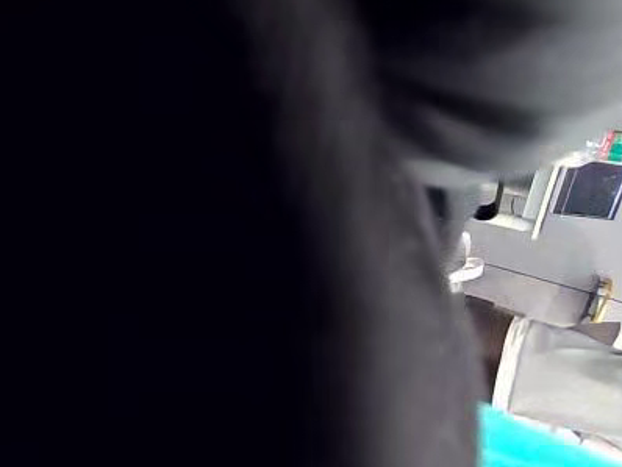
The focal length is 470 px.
What depth does the camera see the spot at pixel (386, 171) at, in inches? Leave out the unit. Answer: 2.4
Range to the spot at pixel (543, 2), in inches? Leave out the unit. Answer: 2.2
What's the as-the-crow-flies distance from the spot at pixel (543, 2) to the spot at pixel (346, 81), in inches? Leave out the unit. Answer: 0.9
Where along the depth axis is the spot at pixel (610, 10), counting from the camera, in inches? Leave out the unit. Answer: 2.3
The spot at pixel (436, 256) — depth, in inches? Leave out the unit. Answer: 2.5
how far between the spot at pixel (386, 171) and the spot at pixel (610, 10)
(in inches) Leave out the unit. Answer: 1.2
